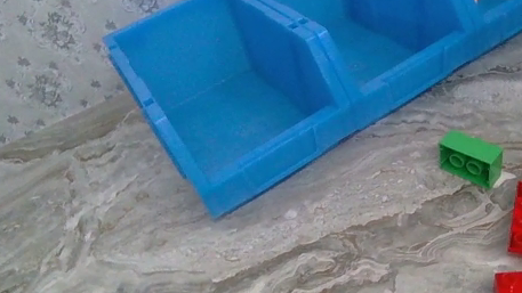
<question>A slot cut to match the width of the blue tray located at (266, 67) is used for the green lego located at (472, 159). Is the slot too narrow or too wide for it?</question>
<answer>too wide</answer>
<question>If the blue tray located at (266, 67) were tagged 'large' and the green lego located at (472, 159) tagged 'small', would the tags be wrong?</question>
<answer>no</answer>
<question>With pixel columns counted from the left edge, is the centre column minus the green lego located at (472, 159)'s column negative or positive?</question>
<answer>negative</answer>
